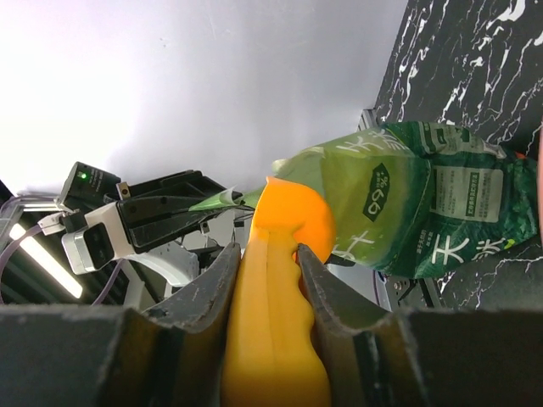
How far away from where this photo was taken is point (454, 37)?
15.62 inches

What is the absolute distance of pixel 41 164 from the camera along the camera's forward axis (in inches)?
32.94

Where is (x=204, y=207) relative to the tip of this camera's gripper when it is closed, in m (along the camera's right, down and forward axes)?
(-0.069, -0.019, 0.190)

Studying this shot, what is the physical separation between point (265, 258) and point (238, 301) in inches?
1.06

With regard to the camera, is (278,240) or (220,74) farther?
(220,74)

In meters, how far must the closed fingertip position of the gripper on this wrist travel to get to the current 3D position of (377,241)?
0.161

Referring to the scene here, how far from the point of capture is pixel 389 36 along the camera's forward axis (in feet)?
1.881

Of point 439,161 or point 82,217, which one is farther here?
point 82,217

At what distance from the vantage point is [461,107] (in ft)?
1.264

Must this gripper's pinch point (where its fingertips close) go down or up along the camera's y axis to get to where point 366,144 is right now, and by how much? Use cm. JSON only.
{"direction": "up", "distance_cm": 7.0}

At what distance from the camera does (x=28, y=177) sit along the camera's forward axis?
0.876 m

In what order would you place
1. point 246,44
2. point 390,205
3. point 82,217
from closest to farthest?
point 390,205 → point 82,217 → point 246,44

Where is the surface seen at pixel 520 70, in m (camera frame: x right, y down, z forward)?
(0.222, -0.123, 0.297)

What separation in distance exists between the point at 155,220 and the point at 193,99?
0.428m

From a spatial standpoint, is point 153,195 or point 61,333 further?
point 153,195

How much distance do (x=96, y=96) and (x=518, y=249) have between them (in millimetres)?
758

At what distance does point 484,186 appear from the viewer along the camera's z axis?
281mm

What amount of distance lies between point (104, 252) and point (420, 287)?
418mm

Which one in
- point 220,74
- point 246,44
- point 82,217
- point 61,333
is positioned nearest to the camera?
point 61,333

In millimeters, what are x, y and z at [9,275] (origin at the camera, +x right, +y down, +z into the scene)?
(-2028, 528, 2513)

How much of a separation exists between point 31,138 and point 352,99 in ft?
2.433

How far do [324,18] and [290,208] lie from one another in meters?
0.532

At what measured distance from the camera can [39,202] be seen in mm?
915

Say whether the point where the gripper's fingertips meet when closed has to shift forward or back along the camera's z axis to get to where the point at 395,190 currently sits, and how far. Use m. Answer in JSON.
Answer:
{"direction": "forward", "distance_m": 0.123}

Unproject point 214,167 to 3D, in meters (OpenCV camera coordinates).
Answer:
(-0.158, -0.103, 0.869)

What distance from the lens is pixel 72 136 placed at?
0.769m

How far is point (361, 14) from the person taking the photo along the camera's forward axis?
22.43 inches
